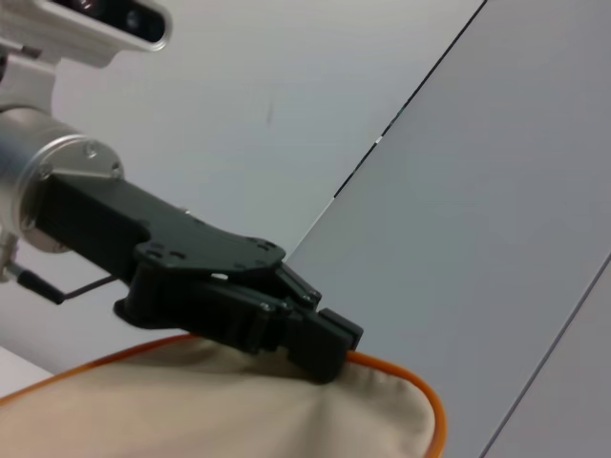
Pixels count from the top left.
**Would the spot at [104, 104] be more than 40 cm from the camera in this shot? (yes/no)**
yes

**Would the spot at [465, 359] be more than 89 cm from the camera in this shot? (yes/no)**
no

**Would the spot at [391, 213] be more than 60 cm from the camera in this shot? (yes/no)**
yes

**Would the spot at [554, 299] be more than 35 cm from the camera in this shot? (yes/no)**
yes

